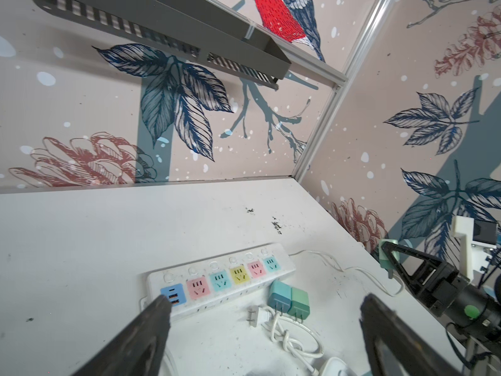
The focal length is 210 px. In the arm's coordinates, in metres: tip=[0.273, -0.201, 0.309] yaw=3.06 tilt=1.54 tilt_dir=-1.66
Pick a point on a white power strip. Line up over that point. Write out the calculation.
White power strip: at (198, 285)
Spot straight below the gripper: below the picture
Gap right in the picture ≈ -0.022 m
Gap up in the picture ≈ 0.189 m
Picture right, in the arm's axes = (cos(yaw), sin(yaw)) = (cos(3.06), sin(3.06)) = (-0.997, 0.082)
Picture up, in the arm's axes = (-sin(yaw), cos(yaw)) = (-0.082, -0.997)
Move = gap right * picture right + gap up * picture up = -0.022 * (-0.997, 0.082) + 0.189 * (-0.082, -0.997) = (0.006, -0.190) m
Target = tip + move = (0.273, -0.201) + (0.006, -0.190) = (0.279, -0.391) m
Length of the move = sqrt(0.006^2 + (-0.190)^2) = 0.190 m
Lined up before the move (within 0.02 m)? 0.190 >= 0.02, so no
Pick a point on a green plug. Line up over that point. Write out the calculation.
Green plug: at (300, 306)
Spot straight below the gripper: below the picture
Gap right in the picture ≈ 0.182 m
Gap up in the picture ≈ 0.202 m
Picture right, in the arm's axes = (cos(yaw), sin(yaw)) = (cos(3.06), sin(3.06)) = (-0.997, 0.082)
Picture up, in the arm's axes = (-sin(yaw), cos(yaw)) = (-0.082, -0.997)
Move = gap right * picture right + gap up * picture up = 0.182 * (-0.997, 0.082) + 0.202 * (-0.082, -0.997) = (-0.198, -0.186) m
Target = tip + move = (0.273, -0.201) + (-0.198, -0.186) = (0.075, -0.387) m
Length of the move = sqrt((-0.198)^2 + (-0.186)^2) = 0.272 m
Lined up before the move (within 0.02 m)? 0.272 >= 0.02, so no
